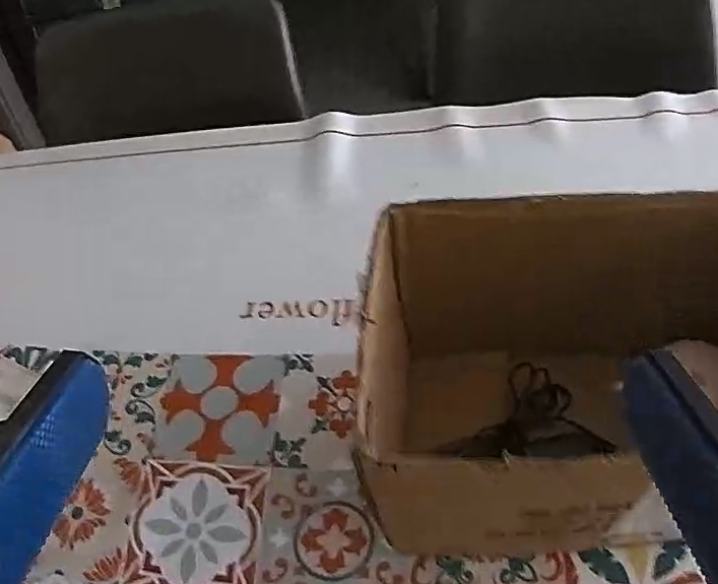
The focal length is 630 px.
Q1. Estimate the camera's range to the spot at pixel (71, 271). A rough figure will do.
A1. 22 inches

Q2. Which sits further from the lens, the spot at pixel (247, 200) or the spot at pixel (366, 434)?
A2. the spot at pixel (247, 200)

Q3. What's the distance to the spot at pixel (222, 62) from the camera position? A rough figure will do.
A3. 26 inches

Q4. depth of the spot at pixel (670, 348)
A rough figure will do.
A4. 15 inches

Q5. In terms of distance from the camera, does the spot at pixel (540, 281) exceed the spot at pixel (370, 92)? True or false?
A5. false

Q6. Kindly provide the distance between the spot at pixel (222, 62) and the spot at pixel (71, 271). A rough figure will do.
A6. 12 inches

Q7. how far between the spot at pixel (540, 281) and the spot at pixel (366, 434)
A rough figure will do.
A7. 6 inches

